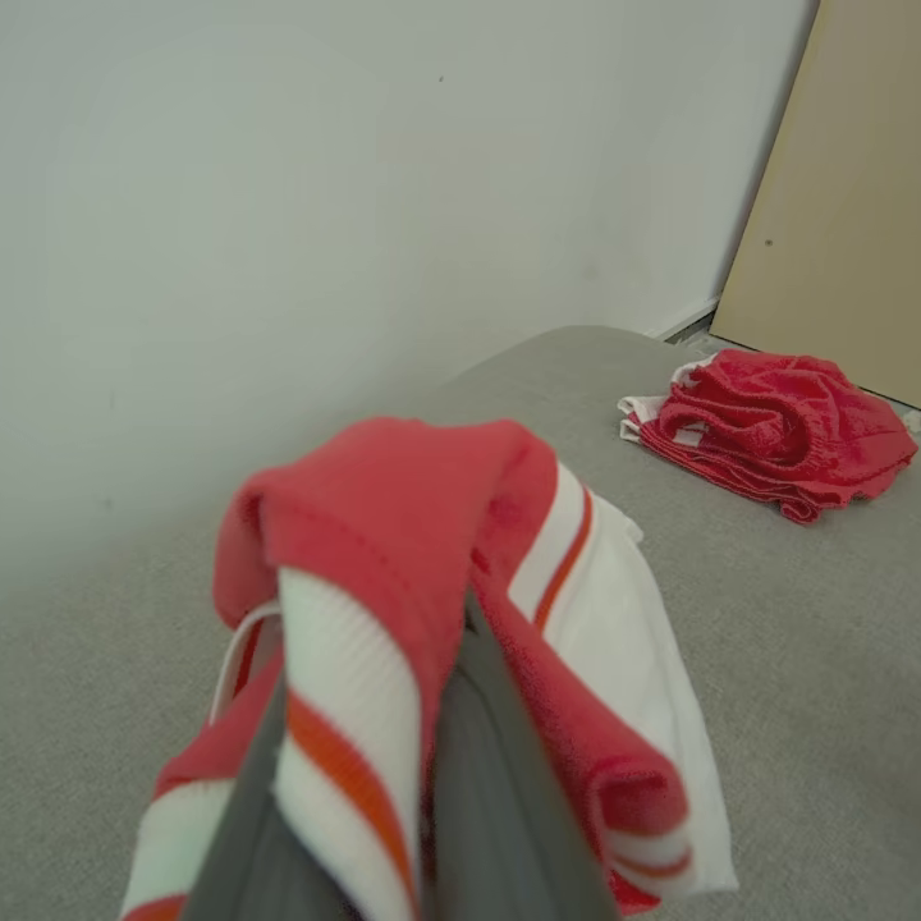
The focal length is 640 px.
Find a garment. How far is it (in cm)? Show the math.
Pixel: (770, 426)
Edges: (674, 376), (893, 479)
Apparent span = √((893 - 674)² + (479 - 376)²) = 242 px
Real span ≈ 15.3 cm
Distance from the camera = focal length × real span / apparent span = 640 × 15.3 / 242 = 40.5 cm
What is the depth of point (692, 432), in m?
0.425
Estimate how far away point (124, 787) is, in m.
0.249
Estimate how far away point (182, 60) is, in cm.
43.2
